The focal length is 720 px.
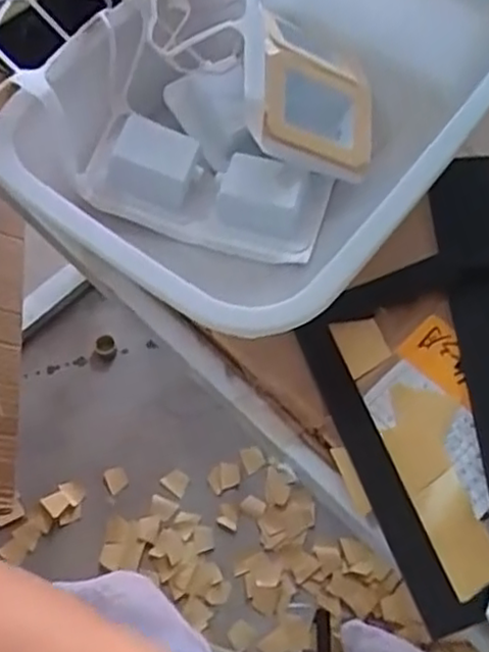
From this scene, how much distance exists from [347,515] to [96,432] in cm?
75.4

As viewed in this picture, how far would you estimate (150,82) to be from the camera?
0.523 m

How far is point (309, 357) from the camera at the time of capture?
478 mm

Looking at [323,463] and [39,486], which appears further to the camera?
[39,486]

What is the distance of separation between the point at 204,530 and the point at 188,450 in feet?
0.509

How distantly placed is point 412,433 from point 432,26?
12.83 inches

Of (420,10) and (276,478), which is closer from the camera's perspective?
(420,10)

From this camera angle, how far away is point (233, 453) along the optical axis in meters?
1.132

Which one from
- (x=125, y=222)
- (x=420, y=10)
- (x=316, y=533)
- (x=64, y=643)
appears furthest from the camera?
(x=316, y=533)

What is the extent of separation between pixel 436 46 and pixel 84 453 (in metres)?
0.787

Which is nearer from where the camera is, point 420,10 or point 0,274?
point 420,10

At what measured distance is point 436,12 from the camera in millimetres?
553

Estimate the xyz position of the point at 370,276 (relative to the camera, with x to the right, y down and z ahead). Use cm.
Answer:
(8.3, -3.3, 48.1)

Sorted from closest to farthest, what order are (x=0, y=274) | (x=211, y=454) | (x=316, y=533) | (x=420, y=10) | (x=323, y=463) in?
(x=323, y=463) < (x=420, y=10) < (x=0, y=274) < (x=316, y=533) < (x=211, y=454)

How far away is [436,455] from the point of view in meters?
0.428

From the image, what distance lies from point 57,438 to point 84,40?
745 millimetres

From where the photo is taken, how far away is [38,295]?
116.2cm

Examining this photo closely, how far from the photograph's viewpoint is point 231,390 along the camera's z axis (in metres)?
0.471

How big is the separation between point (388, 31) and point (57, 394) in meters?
0.757

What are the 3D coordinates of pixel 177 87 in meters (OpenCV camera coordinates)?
(-0.050, -0.175, 0.529)

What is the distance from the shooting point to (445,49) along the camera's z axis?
0.574 meters

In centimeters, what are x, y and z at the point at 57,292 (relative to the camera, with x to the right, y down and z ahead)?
(-31.2, -5.6, 118.6)

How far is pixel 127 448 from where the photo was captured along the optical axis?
44.35 inches
